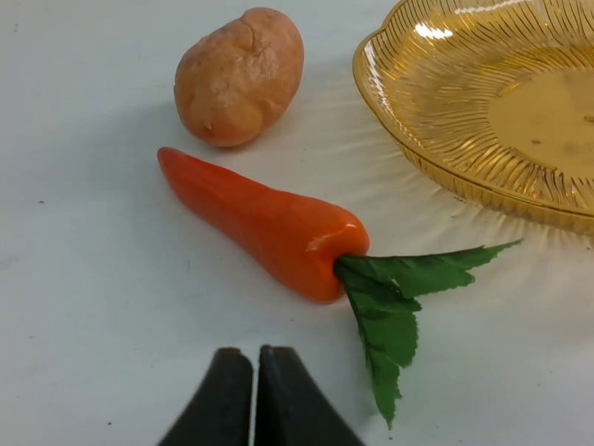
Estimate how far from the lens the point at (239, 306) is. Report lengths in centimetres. 29.3
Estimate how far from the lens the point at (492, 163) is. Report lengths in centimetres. 35.3
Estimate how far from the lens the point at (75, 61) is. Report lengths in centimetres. 47.3
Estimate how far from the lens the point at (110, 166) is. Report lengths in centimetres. 37.6
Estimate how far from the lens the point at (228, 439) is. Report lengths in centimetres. 8.4
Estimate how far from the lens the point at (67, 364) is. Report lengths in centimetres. 27.2
